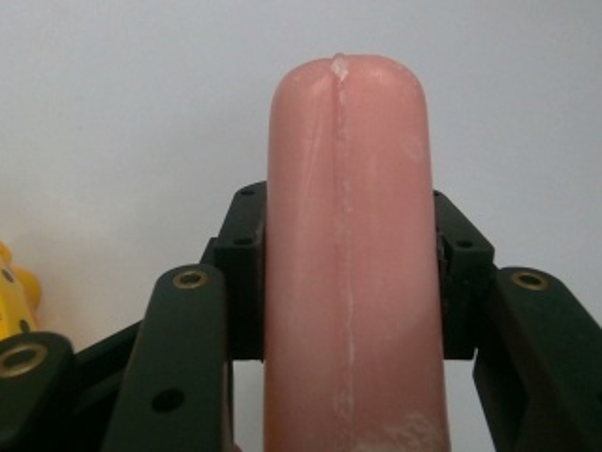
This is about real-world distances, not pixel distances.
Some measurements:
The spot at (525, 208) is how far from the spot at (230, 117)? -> The spot at (525, 208) lies at a distance from the spot at (230, 117) of about 17.3 cm.
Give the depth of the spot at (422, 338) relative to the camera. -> The depth of the spot at (422, 338) is 7.1 cm.
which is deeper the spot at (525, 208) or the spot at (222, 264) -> Comparing the spot at (222, 264) and the spot at (525, 208), the more distant object is the spot at (525, 208).
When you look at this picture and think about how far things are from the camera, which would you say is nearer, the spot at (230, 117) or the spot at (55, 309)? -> For the spot at (230, 117) versus the spot at (55, 309), closer to the camera is the spot at (55, 309).
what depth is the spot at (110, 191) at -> The camera depth at the spot at (110, 191) is 21.7 cm.
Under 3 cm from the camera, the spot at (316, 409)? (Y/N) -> N
